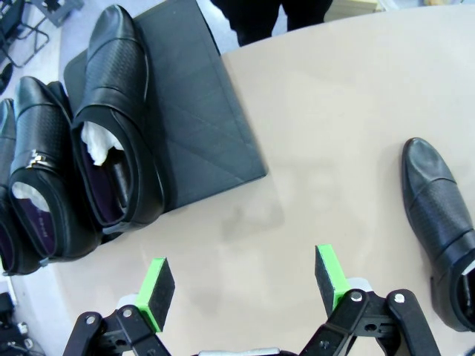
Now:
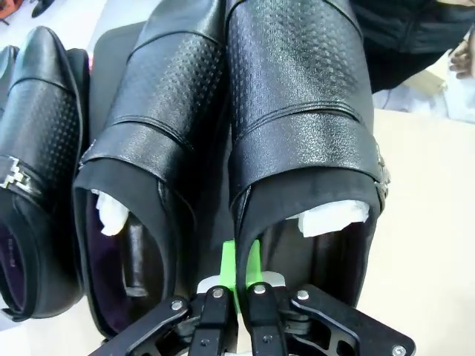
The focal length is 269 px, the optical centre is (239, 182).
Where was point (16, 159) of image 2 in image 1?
[34, 150]
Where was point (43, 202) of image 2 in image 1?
[57, 170]
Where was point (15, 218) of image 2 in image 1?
[40, 185]
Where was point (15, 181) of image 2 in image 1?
[36, 161]
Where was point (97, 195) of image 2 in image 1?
[87, 143]
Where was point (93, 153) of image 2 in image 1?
[77, 111]
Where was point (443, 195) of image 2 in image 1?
[351, 77]
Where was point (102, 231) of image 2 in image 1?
[95, 165]
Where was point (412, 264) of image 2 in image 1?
[346, 136]
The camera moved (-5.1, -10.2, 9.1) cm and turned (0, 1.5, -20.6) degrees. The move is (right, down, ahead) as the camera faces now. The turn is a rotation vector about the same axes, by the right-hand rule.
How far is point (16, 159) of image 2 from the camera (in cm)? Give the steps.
In image 1: (34, 150)
Lens distortion: too large to triangulate
Depth by eye ~ 15.2 cm
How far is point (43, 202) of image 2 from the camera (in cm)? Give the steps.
In image 1: (57, 170)
Lens distortion: too large to triangulate
Depth by eye ~ 16.7 cm
